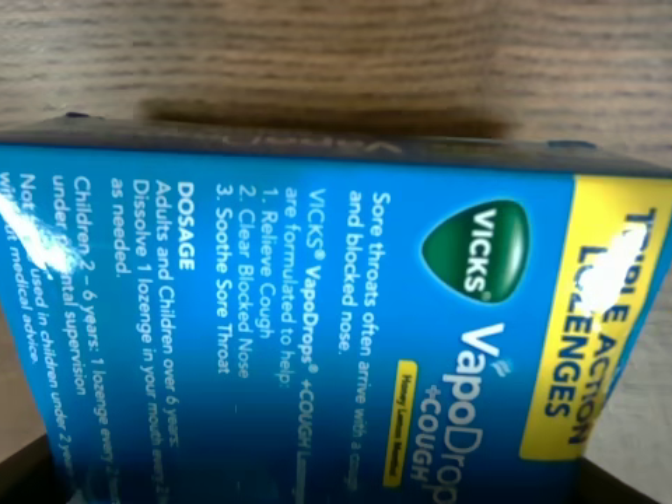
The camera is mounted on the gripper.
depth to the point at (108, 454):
6.3 centimeters.
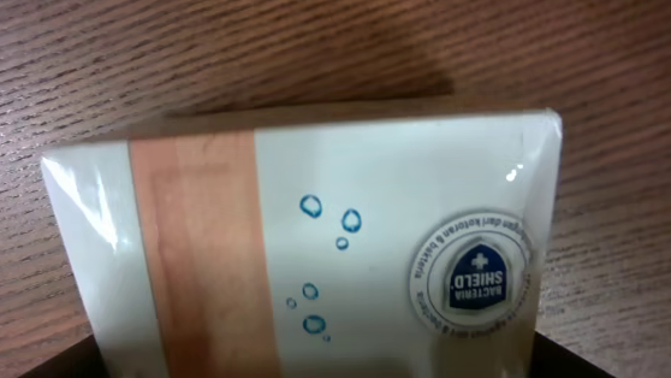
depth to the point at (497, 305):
6.3 centimeters.
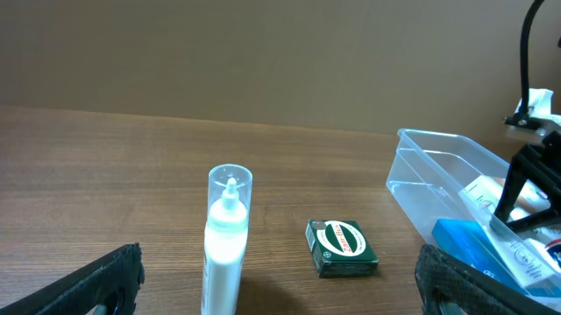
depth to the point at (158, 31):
50.6 centimeters.
